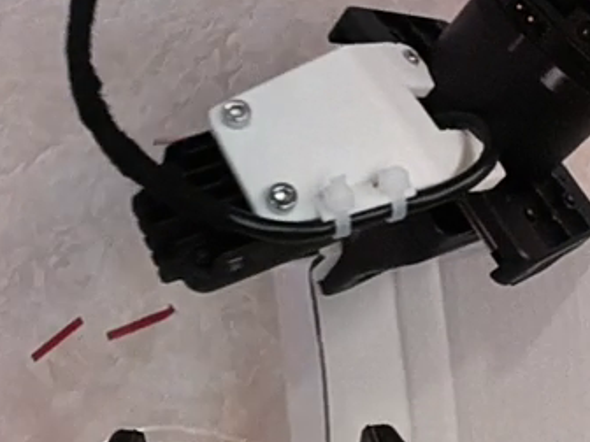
Distance of point [345, 267] from the lens in cm? Digits only. 22.8
how about point [127, 381], is it farther than 70 cm from the camera
True or false? False
Tell me the distance from the viewpoint to point [137, 92]. In cm, please. Digits only. 42.3
